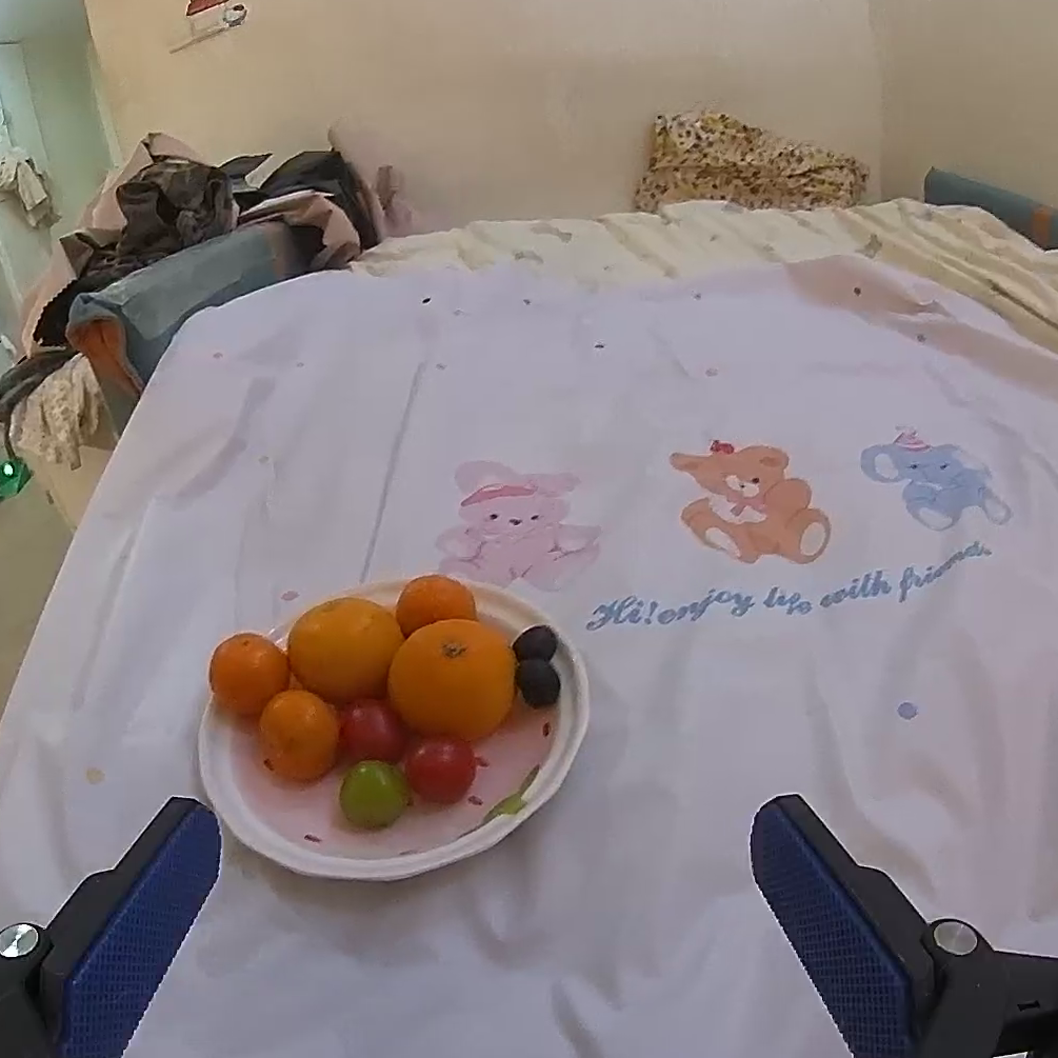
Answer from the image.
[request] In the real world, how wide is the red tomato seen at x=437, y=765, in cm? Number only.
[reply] 3.2
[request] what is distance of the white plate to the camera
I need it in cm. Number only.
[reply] 28.5
